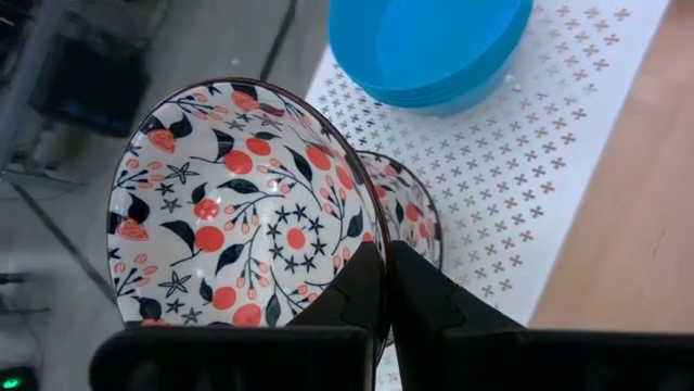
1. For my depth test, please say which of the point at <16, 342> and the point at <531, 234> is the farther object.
The point at <16, 342>.
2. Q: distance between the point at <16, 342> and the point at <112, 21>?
Roughly 2262 mm.
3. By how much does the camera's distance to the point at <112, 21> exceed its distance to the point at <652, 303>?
Roughly 1990 mm.
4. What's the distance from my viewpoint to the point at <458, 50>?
Roughly 224 mm.
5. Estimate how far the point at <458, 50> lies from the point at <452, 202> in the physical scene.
Roughly 98 mm.
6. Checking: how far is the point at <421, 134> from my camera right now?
Roughly 260 mm.
